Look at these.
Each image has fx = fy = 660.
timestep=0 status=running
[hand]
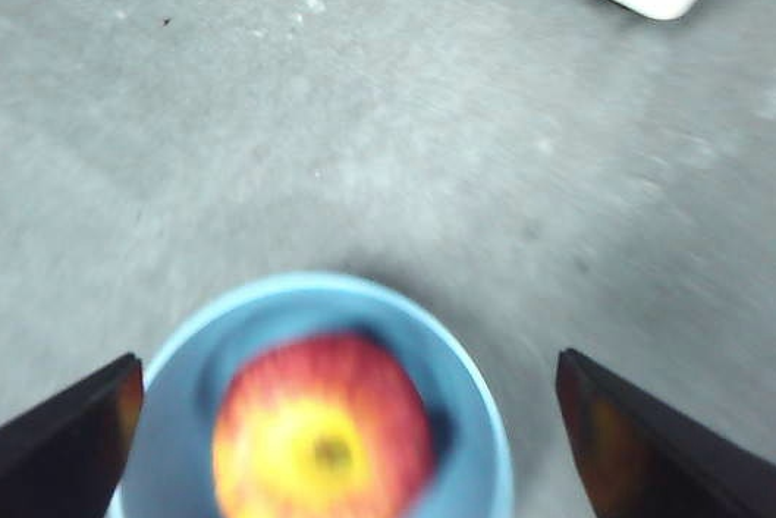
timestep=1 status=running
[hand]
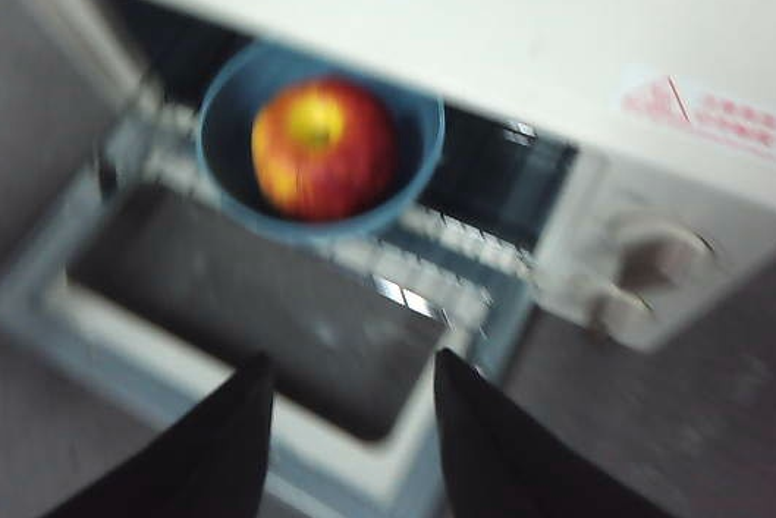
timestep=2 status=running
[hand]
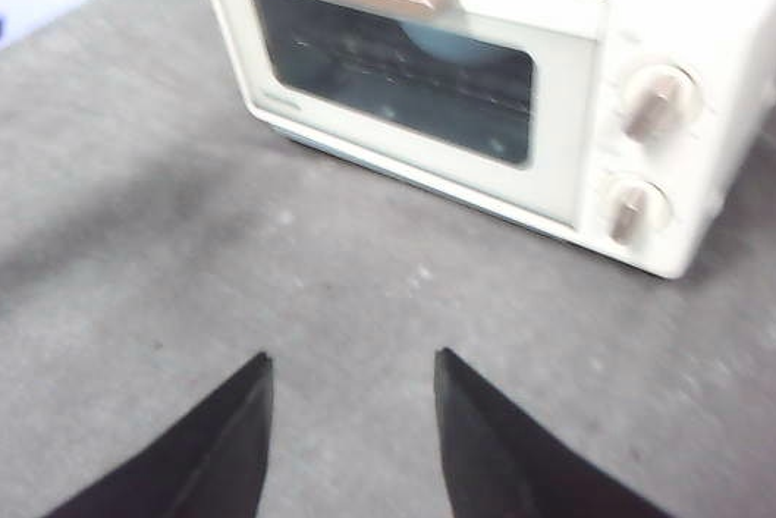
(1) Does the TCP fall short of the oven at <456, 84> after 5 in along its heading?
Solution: Yes
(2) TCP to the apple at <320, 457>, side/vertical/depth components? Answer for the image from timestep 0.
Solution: Should be 0.4 in to the left, 2.6 in down and 2.1 in forward.
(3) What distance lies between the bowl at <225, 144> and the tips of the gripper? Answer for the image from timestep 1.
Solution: That's about 8.9 in.
